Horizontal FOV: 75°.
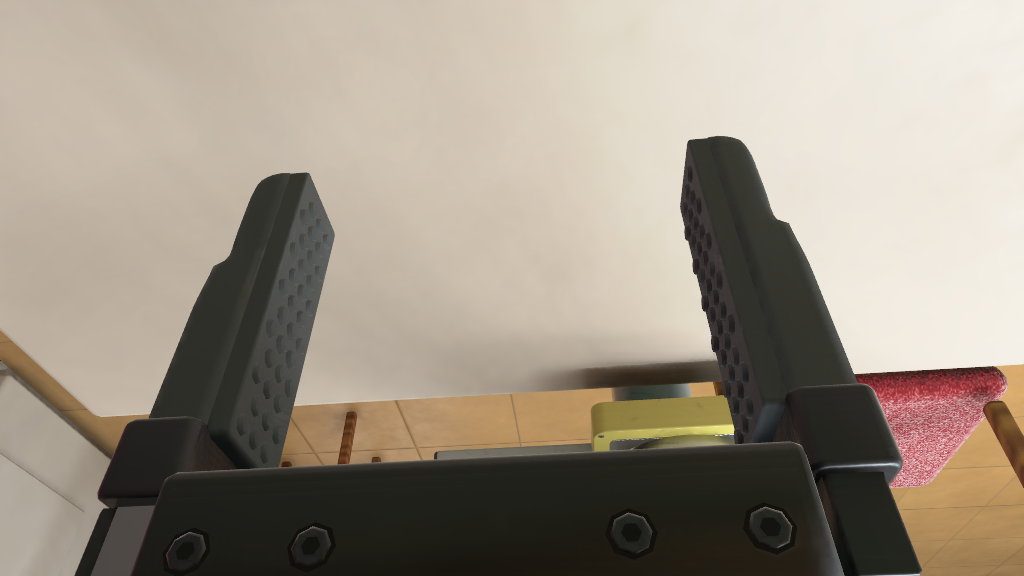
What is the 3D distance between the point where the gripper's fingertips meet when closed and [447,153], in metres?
0.31

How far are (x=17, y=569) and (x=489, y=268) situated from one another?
246.5cm

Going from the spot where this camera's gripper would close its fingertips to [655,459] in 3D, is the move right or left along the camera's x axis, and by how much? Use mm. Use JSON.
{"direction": "right", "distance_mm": 17}

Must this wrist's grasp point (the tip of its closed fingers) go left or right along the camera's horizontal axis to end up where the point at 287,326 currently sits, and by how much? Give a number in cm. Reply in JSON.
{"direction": "left", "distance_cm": 3.4}

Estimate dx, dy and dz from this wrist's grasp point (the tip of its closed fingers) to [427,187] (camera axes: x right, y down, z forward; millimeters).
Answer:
(-54, -48, 322)

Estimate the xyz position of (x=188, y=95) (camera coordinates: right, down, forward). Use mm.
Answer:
(-191, -114, 398)

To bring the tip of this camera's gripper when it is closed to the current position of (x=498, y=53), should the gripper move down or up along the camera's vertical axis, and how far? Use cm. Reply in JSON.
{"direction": "up", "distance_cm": 11.3}

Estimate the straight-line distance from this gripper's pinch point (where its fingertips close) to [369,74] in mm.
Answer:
290

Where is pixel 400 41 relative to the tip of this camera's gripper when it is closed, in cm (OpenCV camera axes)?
(-5.9, -11.7, 24.3)

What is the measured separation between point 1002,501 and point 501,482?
3901 mm

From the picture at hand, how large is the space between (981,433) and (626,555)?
10.455 ft

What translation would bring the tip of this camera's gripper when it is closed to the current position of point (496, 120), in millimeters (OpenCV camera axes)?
(-7, -83, 282)

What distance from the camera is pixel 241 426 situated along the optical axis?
0.301 ft

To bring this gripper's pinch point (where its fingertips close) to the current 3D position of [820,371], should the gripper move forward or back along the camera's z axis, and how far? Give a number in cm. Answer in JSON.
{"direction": "back", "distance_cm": 4.4}

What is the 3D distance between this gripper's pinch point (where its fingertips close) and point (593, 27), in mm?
271

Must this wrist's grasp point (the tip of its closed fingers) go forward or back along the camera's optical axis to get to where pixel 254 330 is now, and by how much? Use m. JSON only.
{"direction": "back", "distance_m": 0.028}

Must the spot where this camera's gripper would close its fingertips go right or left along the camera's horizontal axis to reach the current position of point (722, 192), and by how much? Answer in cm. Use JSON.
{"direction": "right", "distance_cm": 3.7}

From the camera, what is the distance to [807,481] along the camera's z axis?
6.6 centimetres

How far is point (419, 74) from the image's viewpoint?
0.39 meters

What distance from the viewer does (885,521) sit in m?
0.07
